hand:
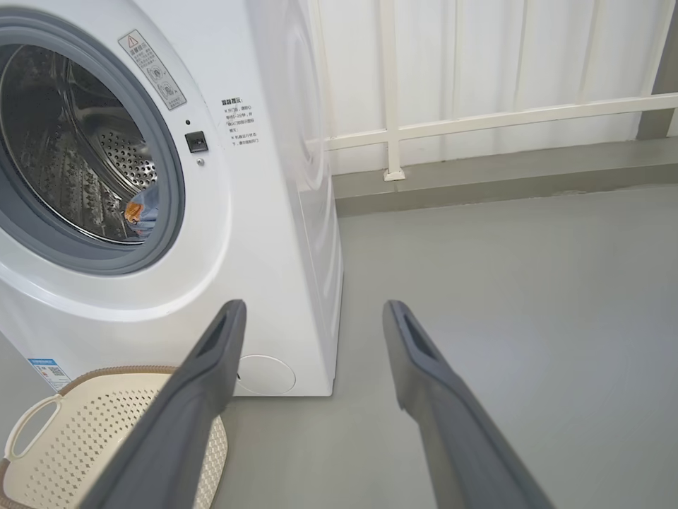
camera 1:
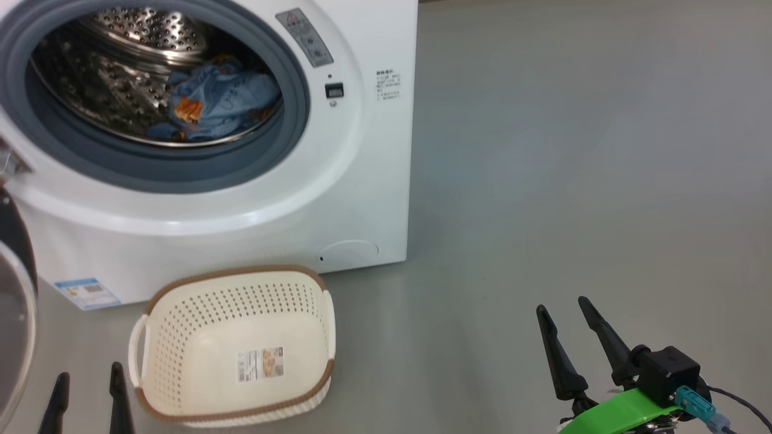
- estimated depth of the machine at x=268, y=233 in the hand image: 41.4 cm
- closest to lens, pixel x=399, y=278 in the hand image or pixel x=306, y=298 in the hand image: pixel x=306, y=298 in the hand image
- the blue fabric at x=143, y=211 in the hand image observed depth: 52.9 cm
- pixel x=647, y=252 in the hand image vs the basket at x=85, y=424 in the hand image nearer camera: the basket at x=85, y=424 in the hand image
